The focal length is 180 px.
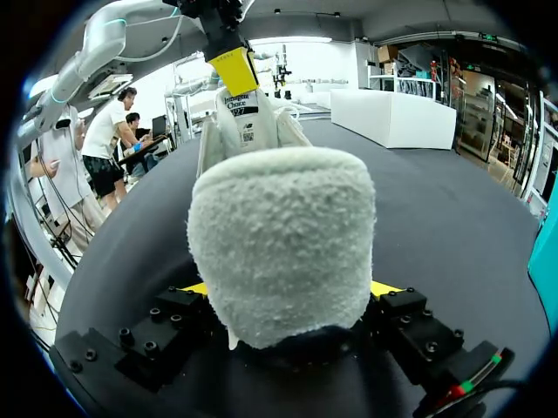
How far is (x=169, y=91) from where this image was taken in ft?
3.809

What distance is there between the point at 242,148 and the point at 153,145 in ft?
6.659

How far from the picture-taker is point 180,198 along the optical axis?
26.4 cm

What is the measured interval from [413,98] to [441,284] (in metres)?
0.419

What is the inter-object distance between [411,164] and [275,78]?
2.023 metres

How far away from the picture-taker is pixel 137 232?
0.665 feet

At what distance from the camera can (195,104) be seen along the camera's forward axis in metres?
3.368

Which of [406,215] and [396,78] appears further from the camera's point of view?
[396,78]

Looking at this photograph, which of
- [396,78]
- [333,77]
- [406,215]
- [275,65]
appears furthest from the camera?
[333,77]

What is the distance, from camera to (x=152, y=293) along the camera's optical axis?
0.125 meters

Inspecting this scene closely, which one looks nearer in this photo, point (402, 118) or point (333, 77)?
point (402, 118)

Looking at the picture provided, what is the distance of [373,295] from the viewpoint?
0.080 m

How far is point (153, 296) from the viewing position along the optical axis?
0.399 feet

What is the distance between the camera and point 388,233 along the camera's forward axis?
0.167 metres

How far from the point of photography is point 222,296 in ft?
0.175

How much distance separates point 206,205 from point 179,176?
1.280ft

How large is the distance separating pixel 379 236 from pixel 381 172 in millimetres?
157

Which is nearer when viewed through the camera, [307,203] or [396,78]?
[307,203]

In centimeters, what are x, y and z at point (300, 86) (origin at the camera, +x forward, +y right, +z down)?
(322.3, 17.2, -273.6)

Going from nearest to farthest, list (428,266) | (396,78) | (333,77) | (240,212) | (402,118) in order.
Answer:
(240,212) → (428,266) → (402,118) → (396,78) → (333,77)

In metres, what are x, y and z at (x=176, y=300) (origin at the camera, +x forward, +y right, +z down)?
(0.062, -0.051, 0.037)

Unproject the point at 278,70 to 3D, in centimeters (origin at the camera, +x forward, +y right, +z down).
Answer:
(121.9, -11.8, -123.8)

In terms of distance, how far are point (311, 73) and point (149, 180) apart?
4.226 metres
